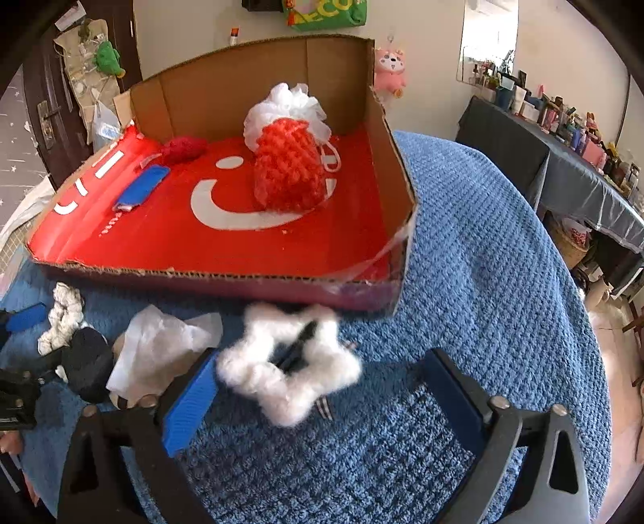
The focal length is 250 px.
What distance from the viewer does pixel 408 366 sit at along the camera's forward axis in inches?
4.40

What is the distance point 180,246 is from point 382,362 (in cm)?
15.7

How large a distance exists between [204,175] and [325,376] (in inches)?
9.22

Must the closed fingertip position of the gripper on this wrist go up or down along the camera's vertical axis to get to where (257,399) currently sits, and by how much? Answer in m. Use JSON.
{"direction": "down", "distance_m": 0.020}

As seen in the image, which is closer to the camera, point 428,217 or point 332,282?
point 332,282

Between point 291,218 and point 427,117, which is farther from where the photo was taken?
point 427,117

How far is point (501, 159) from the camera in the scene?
63.2cm

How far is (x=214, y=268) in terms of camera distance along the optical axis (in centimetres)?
14.8

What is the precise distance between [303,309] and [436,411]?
84 millimetres

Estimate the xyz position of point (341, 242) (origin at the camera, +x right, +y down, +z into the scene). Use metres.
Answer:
(0.012, -0.024, 0.155)

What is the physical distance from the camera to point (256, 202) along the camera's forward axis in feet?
0.620

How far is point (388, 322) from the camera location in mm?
127

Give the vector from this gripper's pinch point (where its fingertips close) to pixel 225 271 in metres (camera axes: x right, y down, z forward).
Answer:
(-0.062, -0.042, 0.017)

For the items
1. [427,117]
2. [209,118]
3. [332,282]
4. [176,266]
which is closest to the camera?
[332,282]

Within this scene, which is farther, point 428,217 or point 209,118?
point 209,118

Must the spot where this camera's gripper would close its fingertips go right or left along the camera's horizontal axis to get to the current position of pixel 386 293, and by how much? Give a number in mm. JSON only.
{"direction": "right", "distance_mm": 25}

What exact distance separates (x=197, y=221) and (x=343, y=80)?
22.6cm

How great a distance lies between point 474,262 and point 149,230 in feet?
0.866

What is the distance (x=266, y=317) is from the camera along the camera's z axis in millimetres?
118

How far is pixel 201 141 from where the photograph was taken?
0.822 feet

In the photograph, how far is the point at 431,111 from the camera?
35.89 inches

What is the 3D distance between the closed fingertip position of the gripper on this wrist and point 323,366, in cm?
2.6

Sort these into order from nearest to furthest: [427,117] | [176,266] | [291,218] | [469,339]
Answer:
[469,339], [176,266], [291,218], [427,117]

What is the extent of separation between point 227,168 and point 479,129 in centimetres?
106.5

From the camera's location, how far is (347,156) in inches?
8.91

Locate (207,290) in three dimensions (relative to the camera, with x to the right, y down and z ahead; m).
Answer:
(-0.056, 0.005, 0.111)

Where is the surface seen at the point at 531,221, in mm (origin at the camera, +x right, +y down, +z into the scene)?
(211, -59, 178)
